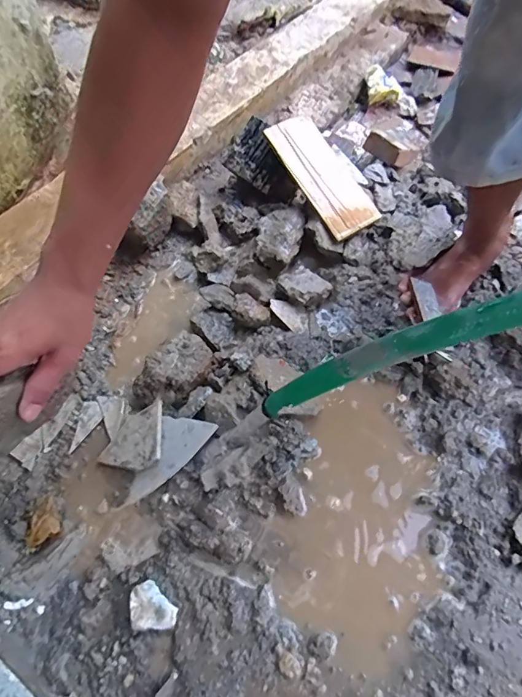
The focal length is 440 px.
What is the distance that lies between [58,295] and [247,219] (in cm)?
43.7

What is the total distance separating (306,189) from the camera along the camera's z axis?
729 mm

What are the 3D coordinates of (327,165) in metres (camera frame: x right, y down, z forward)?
(0.115, -0.314, 0.754)

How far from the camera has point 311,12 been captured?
1046 millimetres

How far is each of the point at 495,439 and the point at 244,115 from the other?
73.6 cm

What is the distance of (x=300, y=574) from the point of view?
0.515m

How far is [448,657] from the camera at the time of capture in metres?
0.466

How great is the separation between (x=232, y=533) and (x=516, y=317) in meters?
0.403

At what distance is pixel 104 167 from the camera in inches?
14.54

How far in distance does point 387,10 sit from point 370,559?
1312 millimetres

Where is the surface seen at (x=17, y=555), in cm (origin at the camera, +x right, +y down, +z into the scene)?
(-29.1, 24.8, 52.4)

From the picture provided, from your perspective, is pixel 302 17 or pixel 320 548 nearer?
pixel 320 548

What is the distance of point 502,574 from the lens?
0.499m

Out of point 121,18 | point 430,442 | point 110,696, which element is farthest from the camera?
point 430,442

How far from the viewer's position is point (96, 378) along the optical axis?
0.650 meters

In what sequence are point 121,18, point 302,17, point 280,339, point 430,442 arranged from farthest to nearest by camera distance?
point 302,17 > point 280,339 > point 430,442 > point 121,18

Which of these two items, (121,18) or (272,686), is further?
(272,686)

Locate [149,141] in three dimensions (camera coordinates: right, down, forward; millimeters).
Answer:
(-96, -178, 377)

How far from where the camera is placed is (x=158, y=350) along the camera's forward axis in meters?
0.622

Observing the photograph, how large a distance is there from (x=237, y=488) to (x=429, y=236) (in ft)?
1.621

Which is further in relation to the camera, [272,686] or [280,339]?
[280,339]

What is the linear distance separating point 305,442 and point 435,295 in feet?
1.019

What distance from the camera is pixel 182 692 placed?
17.94 inches
